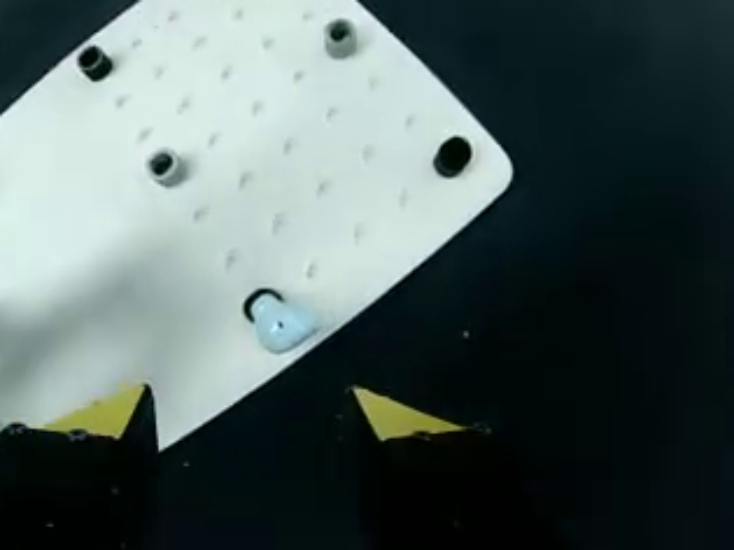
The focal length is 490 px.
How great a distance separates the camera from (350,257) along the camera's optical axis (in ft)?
0.539

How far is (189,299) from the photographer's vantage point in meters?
0.160

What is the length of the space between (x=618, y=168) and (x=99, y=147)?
21.0cm

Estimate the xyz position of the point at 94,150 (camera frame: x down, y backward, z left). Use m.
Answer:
(-0.047, -0.164, 0.104)

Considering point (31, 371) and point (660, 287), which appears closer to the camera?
point (31, 371)

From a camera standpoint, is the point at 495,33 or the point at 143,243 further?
the point at 495,33

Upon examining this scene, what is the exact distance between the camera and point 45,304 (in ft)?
0.515

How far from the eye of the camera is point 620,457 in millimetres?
172

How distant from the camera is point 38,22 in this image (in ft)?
0.583

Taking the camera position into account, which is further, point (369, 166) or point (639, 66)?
point (639, 66)

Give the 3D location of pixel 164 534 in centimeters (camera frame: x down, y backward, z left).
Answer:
(10.3, -15.9, 7.0)

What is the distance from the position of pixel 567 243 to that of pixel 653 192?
5.1 cm

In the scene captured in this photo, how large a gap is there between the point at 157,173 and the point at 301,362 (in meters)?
0.083

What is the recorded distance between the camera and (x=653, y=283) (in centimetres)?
17.9

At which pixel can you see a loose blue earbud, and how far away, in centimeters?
(285, 325), 12.7 centimeters

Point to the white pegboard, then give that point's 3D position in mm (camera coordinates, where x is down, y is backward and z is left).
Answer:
(264, 122), at (-55, -168, 36)

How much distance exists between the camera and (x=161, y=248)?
161mm

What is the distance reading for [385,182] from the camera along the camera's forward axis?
0.168 metres

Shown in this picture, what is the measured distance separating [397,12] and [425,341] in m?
0.131
